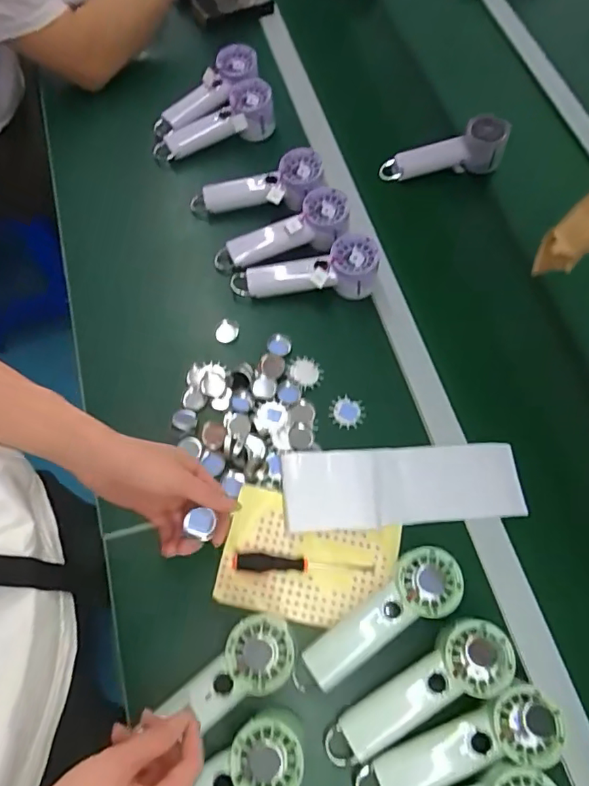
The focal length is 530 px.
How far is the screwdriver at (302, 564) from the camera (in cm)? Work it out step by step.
Edge pixels: (233, 565), (374, 566)
True size across the line of sight ≈ 15.1 cm
Apparent size = √((374 − 233)² + (566 − 565)²) = 141 px
Distance from the camera = focal length × true size / apparent size = 530 × 15.1 / 141 = 56.8 cm
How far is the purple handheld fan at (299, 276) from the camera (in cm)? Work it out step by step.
Edge pixels: (231, 277), (376, 278)
True size across the line of sight ≈ 19.2 cm
Apparent size = √((376 − 231)² + (278 − 277)²) = 145 px
Distance from the camera = focal length × true size / apparent size = 530 × 19.2 / 145 = 70.2 cm
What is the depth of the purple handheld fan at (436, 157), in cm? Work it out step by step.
Edge pixels: (385, 181), (509, 123)
True size across the line of sight ≈ 21.3 cm
Apparent size = √((509 − 385)² + (181 − 123)²) = 137 px
Distance from the camera = focal length × true size / apparent size = 530 × 21.3 / 137 = 82.4 cm
